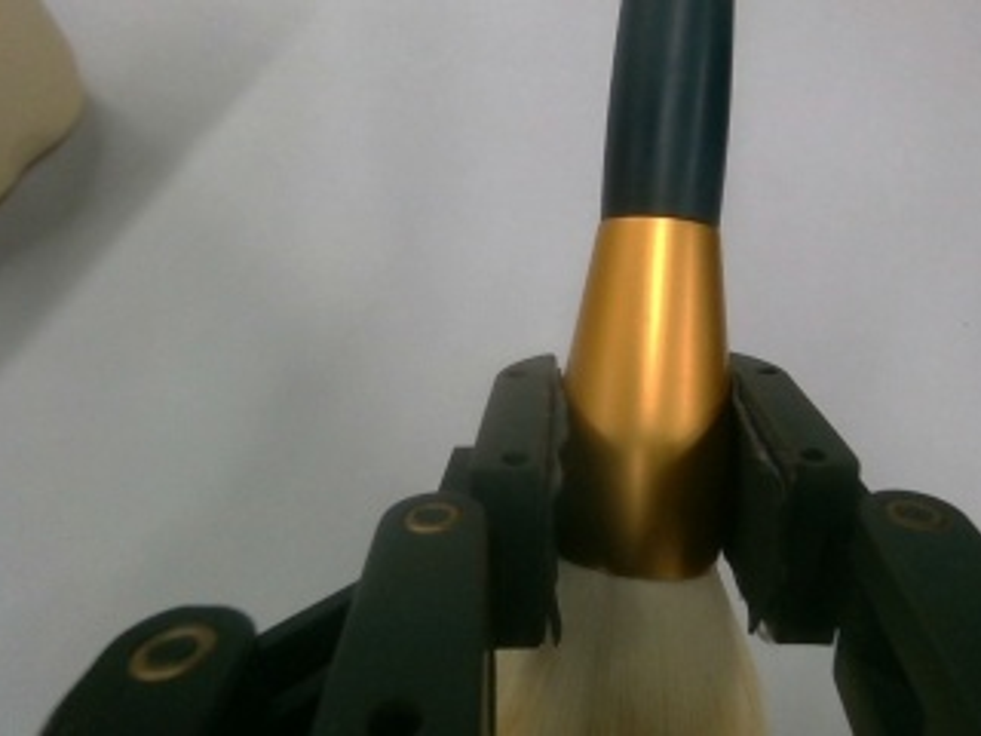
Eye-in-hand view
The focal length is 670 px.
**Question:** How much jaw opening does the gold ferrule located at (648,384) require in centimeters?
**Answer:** 1.9

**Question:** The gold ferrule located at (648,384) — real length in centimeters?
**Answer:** 3.9

